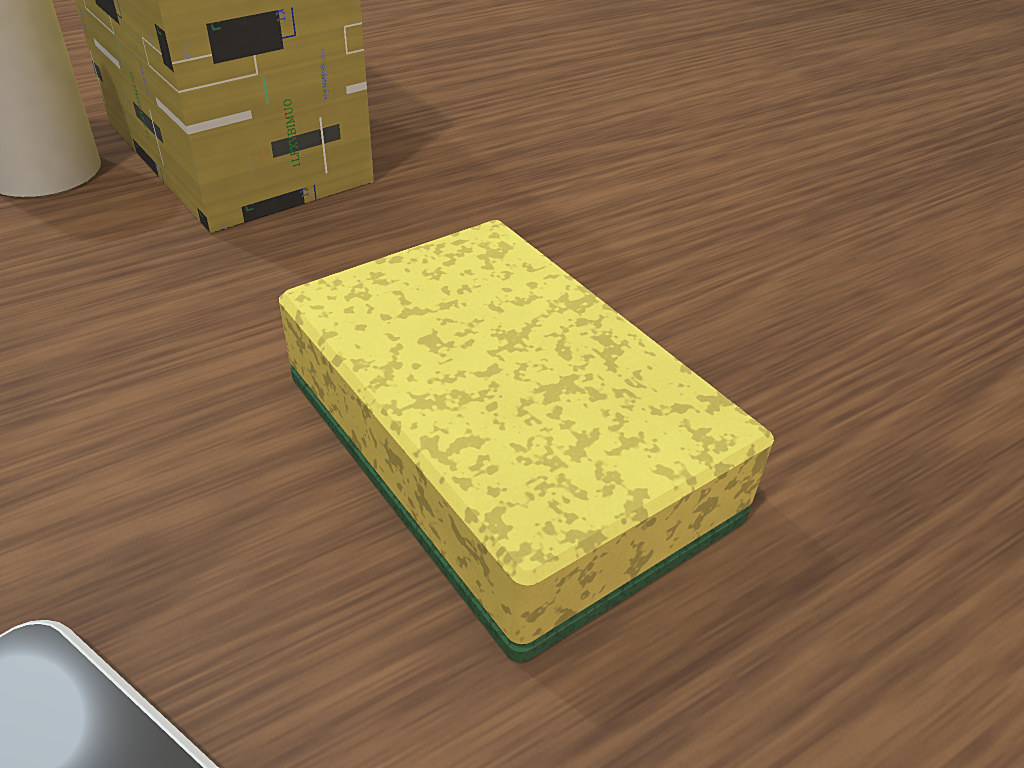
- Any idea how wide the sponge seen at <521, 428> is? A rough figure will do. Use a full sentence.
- The real width of the sponge seen at <521, 428> is roughly 8 centimetres.
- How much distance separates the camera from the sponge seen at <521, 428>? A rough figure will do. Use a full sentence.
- The sponge seen at <521, 428> is at a depth of 20 centimetres.
